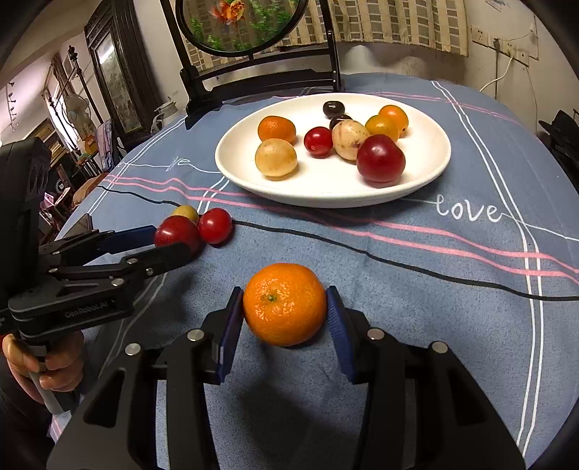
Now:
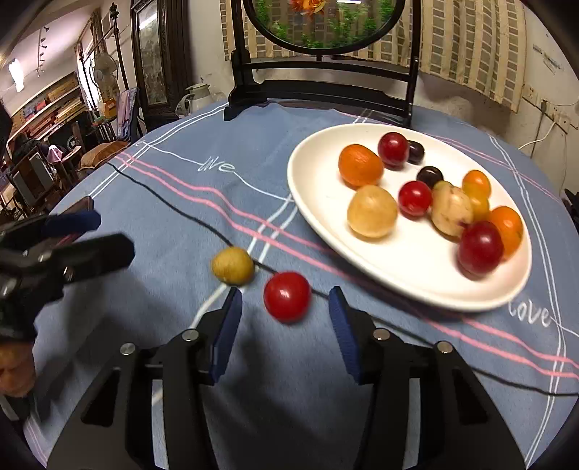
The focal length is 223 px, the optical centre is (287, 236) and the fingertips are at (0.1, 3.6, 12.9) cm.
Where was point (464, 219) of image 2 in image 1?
[356, 141]
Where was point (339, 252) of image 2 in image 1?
[251, 190]
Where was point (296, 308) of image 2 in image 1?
[218, 231]
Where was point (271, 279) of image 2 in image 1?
[203, 217]
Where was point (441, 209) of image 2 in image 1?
[336, 140]
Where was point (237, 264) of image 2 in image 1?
[184, 215]
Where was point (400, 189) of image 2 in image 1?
[304, 137]
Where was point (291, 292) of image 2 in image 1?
[214, 220]
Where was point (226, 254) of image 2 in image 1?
[176, 212]
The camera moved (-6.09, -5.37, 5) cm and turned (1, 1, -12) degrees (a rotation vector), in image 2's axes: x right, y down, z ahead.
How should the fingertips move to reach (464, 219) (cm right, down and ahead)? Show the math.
Same point in image 1: (356, 141)
Lens distortion: too large to triangulate
Depth by eye ≈ 13.2 cm
Right of the camera ≈ 13.7 cm
Down from the camera ≈ -1.3 cm
Offset = (right, down, depth) - fingertips = (13.7, -1.3, 13.2) - (0.1, 3.6, 12.9) = (13.6, -4.9, 0.3) cm
Would closing now pinch that exact spot? no
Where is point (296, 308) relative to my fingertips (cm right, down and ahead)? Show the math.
Same point in image 1: (218, 231)
Lens distortion: small
Without the rotation = (218, 231) rotated by (-1, -1, 12) degrees = (216, 220)
Parallax in y = 220 - 308 = -88 px
Pixels from centre = 220 - 236 = -16 px
Depth = (focal length * move down - pixels from centre * move ahead) / parallax = (223 * (-5.37) - (-16) * 5) / (-88) = (-1197.51 - (-80)) / (-88) = -1117.51 / (-88) = 12.7 cm
Right of the camera ≈ 0.5 cm
Down from the camera ≈ 4.3 cm
Offset = (right, down, depth) - fingertips = (0.5, 4.3, 12.7) - (0.1, 3.6, 12.9) = (0.4, 0.7, -0.2) cm
Would closing now pinch that exact spot? yes
